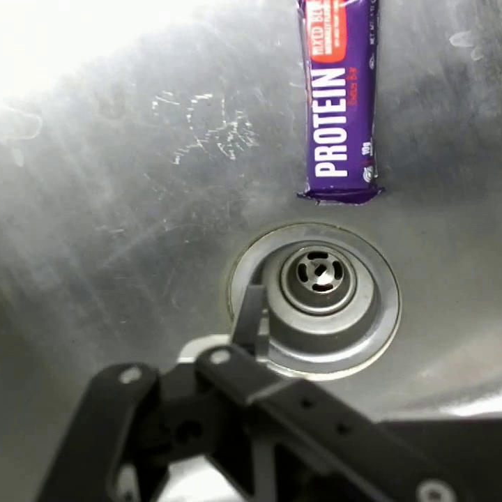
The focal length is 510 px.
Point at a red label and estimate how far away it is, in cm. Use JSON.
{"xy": [327, 51], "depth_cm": 25.7}
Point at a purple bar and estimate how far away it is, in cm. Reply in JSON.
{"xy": [339, 21], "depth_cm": 25.2}
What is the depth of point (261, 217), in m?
0.317
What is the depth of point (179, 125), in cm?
29.7
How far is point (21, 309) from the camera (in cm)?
33.6
